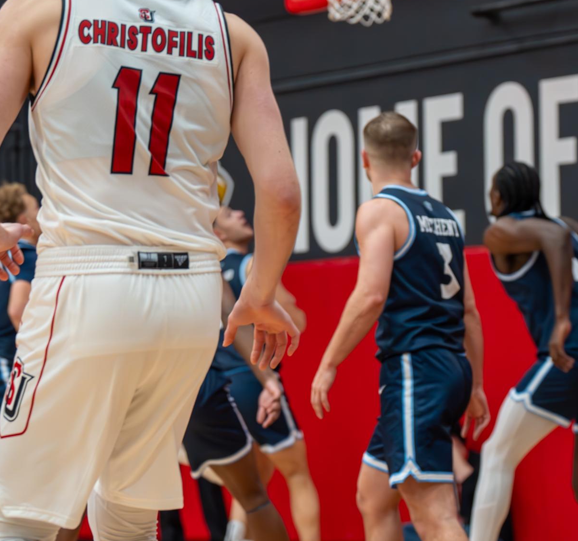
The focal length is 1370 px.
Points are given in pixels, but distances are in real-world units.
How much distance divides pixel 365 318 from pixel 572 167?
182 inches

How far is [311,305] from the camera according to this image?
31.8 ft

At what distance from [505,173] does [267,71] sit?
3.54 m

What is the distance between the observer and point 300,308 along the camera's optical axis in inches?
387

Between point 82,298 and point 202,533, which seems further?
point 202,533

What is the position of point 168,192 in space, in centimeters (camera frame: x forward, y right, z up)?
(297, -26, 17)

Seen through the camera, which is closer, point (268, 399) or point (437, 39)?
point (268, 399)

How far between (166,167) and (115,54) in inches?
10.6

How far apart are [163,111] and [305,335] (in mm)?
6867

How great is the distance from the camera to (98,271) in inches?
113

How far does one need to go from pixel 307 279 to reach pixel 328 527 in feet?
5.65

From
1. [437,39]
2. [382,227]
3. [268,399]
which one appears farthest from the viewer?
[437,39]

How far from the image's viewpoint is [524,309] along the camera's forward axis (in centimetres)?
661

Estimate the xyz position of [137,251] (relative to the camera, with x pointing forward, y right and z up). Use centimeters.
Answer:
(288, -32, 4)

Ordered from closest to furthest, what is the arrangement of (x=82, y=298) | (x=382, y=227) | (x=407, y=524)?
(x=82, y=298) → (x=382, y=227) → (x=407, y=524)

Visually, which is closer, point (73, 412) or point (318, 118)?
point (73, 412)

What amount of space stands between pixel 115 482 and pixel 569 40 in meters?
6.75

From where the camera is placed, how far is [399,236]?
493 centimetres

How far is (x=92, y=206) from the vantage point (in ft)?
9.54

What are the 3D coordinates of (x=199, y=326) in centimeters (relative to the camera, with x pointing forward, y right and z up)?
(294, -19, -12)

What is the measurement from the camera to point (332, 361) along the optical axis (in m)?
4.88

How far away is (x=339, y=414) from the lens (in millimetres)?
9482

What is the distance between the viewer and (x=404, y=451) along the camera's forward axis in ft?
15.5
